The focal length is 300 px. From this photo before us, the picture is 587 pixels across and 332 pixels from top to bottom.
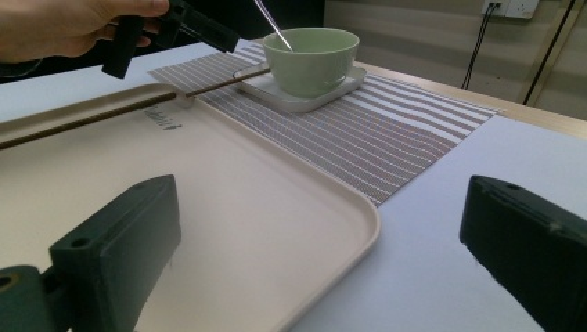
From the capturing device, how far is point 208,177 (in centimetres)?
26.0

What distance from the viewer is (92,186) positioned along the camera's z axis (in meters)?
0.256

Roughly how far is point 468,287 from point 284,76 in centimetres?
28.2

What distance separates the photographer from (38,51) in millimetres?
287

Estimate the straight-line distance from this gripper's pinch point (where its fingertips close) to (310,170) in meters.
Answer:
0.141

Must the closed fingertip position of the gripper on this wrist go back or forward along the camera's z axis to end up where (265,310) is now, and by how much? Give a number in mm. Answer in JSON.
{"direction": "forward", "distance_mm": 54}

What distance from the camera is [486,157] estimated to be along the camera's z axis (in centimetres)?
27.9

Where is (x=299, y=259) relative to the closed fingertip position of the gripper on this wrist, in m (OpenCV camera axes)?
(-0.005, 0.053, 0.079)

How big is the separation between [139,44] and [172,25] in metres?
0.047

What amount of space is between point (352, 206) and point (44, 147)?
31.5 cm

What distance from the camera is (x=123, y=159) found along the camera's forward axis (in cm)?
28.6

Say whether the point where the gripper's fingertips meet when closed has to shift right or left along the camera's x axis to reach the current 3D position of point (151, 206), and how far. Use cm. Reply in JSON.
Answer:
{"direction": "left", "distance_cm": 4.3}

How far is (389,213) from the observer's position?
22.4 centimetres

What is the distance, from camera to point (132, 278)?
6.4 cm

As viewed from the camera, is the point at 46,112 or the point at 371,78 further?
the point at 371,78

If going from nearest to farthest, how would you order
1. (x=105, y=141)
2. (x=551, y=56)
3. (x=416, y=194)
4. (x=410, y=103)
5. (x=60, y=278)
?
(x=60, y=278) < (x=416, y=194) < (x=105, y=141) < (x=410, y=103) < (x=551, y=56)

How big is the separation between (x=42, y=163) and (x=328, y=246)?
0.925ft

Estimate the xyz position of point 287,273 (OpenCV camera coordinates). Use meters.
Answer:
(-0.004, 0.066, 0.184)

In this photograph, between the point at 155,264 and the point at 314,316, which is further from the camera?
the point at 314,316

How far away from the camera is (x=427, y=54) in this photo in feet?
4.346

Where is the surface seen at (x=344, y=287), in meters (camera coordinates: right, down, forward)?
(0.030, 0.072, 0.178)

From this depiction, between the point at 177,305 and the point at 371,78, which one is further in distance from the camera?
the point at 371,78

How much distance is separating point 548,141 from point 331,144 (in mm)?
216

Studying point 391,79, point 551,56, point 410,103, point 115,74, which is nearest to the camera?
point 115,74

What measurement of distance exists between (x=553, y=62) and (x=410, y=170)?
1.275 metres

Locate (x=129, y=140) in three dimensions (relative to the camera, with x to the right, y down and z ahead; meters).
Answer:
(-0.172, -0.026, 0.315)

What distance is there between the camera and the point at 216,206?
231 millimetres
